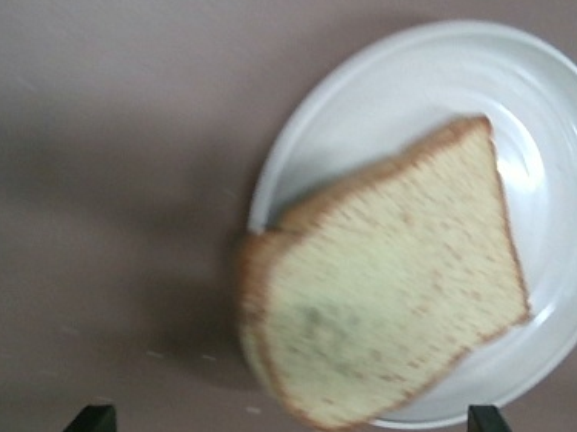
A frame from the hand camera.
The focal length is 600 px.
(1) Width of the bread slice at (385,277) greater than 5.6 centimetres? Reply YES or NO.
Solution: YES
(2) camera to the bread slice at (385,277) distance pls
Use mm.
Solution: About 262 millimetres.
